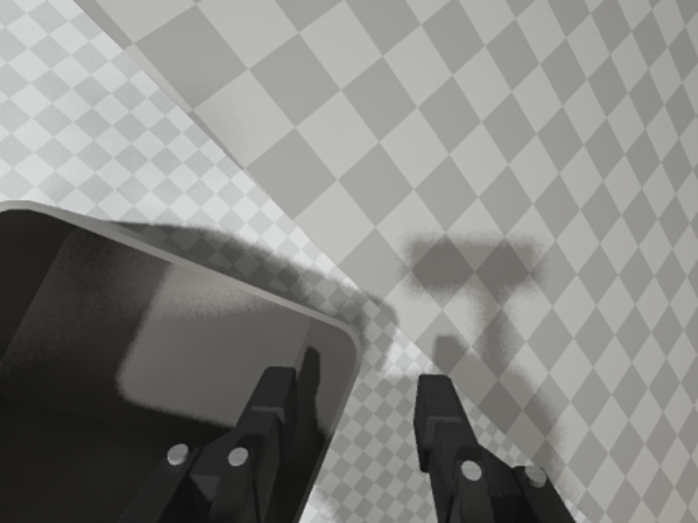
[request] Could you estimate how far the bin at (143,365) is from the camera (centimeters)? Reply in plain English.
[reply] Somewhere near 14.1 centimetres.
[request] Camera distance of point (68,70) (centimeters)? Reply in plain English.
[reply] The depth is 13.1 centimetres.
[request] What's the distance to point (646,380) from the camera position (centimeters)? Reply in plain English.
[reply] Close to 27.1 centimetres.
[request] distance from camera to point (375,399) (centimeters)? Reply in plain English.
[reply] I'd estimate 18.3 centimetres.
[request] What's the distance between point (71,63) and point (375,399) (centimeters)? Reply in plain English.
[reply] approx 19.5 centimetres
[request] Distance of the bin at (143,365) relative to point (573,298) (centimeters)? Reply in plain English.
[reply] 25.4 centimetres or so.
